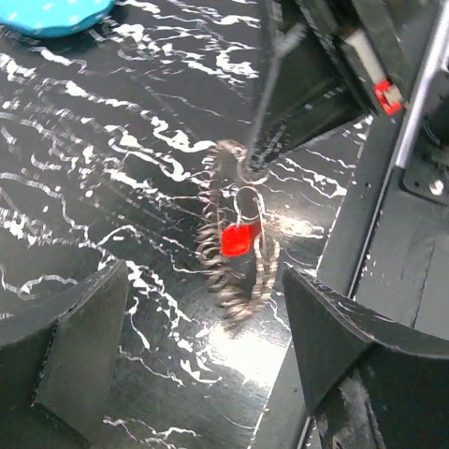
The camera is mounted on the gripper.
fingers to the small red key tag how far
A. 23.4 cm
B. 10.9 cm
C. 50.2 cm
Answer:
A.
